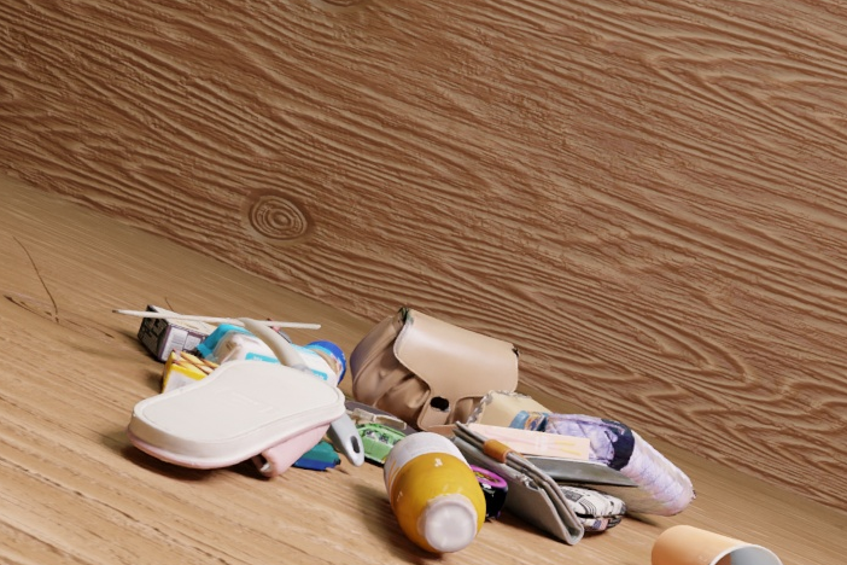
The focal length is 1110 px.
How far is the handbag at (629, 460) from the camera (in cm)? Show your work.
Edges: (551, 412), (673, 515)
Physical span ≈ 19.1 cm
Span in pixels = √((673 - 551)² + (515 - 412)²) = 160 px
Distance = focal length · physical span / span in pixels = 1110 · 19.1 / 160 = 132.5 cm
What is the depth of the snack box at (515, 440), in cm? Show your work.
Edges: (455, 424), (589, 443)
Physical span ≈ 14.6 cm
Span in pixels = √((589 - 455)² + (443 - 424)²) = 135 px
Distance = focal length · physical span / span in pixels = 1110 · 14.6 / 135 = 120.0 cm
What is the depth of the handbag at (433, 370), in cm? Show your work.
Edges: (362, 338), (514, 391)
Physical span ≈ 19.9 cm
Span in pixels = √((514 - 362)² + (391 - 338)²) = 161 px
Distance = focal length · physical span / span in pixels = 1110 · 19.9 / 161 = 137.2 cm
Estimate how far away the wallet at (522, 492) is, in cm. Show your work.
Edges: (453, 433), (583, 536)
Physical span ≈ 15.8 cm
Span in pixels = √((583 - 453)² + (536 - 433)²) = 166 px
Distance = focal length · physical span / span in pixels = 1110 · 15.8 / 166 = 105.7 cm
